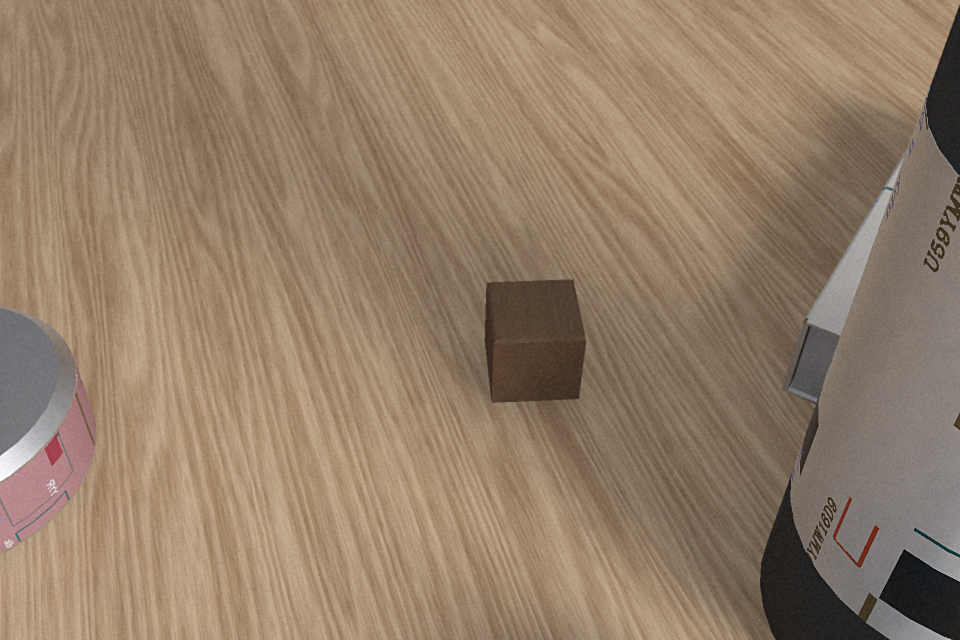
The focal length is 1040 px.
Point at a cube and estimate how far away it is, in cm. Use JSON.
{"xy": [534, 340], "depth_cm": 33.1}
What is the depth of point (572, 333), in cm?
33.3
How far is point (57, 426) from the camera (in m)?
0.299
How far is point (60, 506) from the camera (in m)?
0.309
